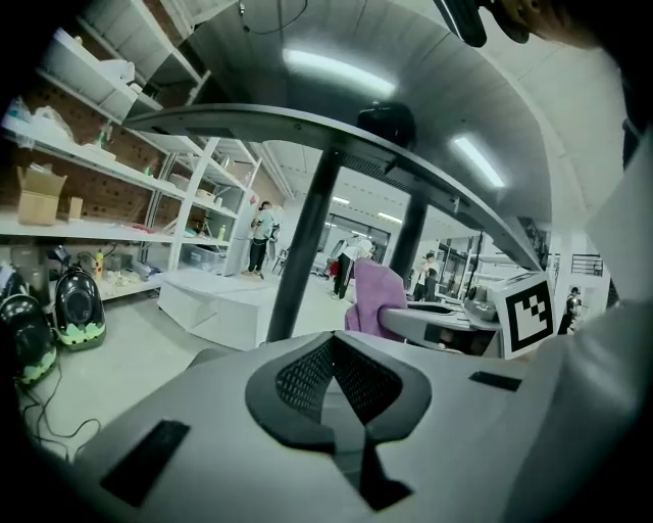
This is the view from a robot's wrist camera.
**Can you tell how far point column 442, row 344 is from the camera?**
0.12 m

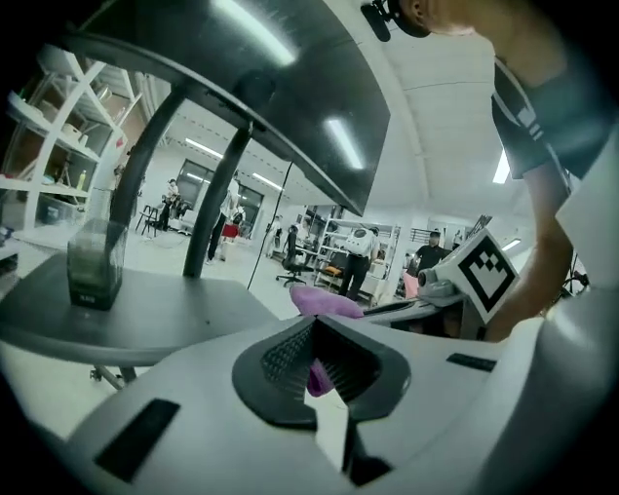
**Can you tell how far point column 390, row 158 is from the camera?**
2.41 m

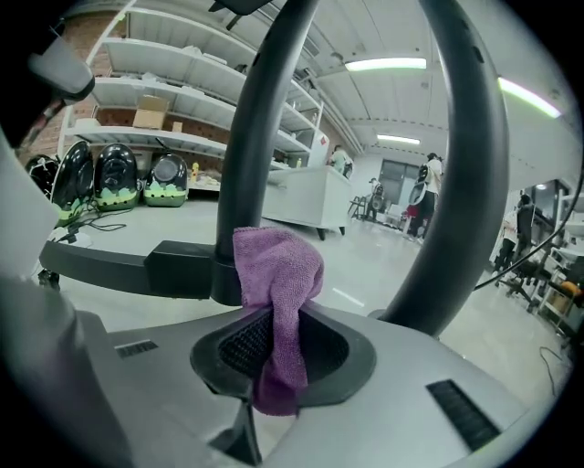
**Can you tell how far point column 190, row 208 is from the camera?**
0.92 m

